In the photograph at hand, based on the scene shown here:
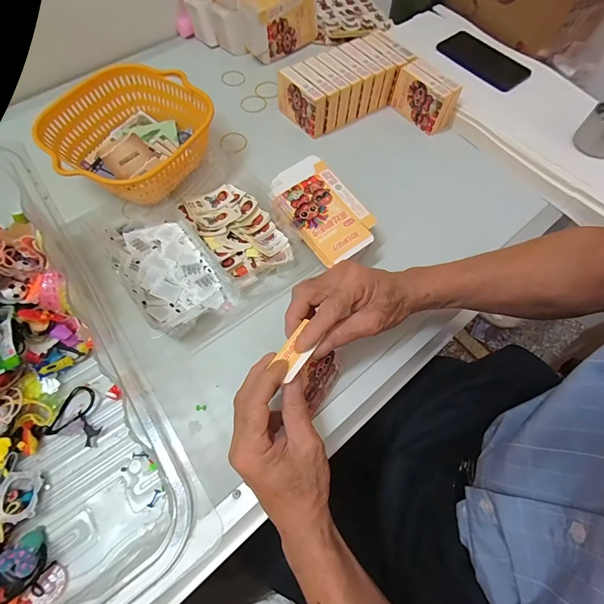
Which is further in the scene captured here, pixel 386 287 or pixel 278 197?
pixel 278 197

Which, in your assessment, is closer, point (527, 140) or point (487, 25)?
point (527, 140)

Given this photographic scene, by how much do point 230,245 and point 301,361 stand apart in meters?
0.21

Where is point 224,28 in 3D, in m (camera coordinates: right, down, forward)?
(-0.145, -0.512, 0.640)

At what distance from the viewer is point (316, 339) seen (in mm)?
311

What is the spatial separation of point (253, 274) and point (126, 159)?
26.4 cm

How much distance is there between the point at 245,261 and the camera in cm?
44.7

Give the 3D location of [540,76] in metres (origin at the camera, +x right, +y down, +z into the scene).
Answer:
(0.423, -0.400, 0.607)

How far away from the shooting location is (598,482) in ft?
0.74

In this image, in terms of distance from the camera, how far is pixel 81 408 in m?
0.38

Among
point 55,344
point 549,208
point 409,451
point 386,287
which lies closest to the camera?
point 386,287

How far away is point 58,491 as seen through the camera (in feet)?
1.14

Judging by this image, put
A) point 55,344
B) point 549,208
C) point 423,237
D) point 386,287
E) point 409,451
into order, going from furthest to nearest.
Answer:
point 423,237, point 549,208, point 409,451, point 55,344, point 386,287

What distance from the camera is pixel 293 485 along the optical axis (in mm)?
272

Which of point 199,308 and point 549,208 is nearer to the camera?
point 199,308

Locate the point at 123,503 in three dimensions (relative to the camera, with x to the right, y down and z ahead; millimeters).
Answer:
(-179, 201, 342)

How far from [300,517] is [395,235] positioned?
53.5 centimetres

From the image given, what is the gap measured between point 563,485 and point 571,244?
0.22m

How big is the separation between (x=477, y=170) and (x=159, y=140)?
50.5 centimetres

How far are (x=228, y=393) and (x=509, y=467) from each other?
0.28 metres

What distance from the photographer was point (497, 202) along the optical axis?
1.851 feet

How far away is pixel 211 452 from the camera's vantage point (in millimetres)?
367

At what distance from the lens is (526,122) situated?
538 mm
